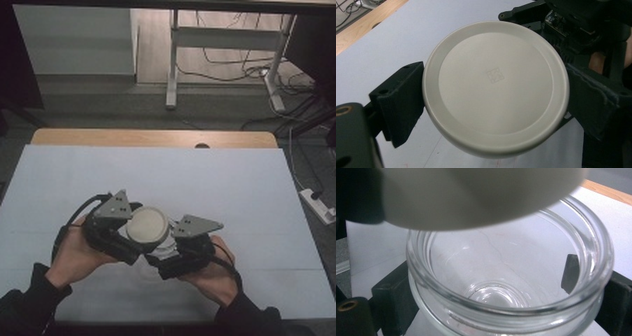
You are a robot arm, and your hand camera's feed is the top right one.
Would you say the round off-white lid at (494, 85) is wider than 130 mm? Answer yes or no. No.
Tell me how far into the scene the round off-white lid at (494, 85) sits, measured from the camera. Approximately 3.3 in.
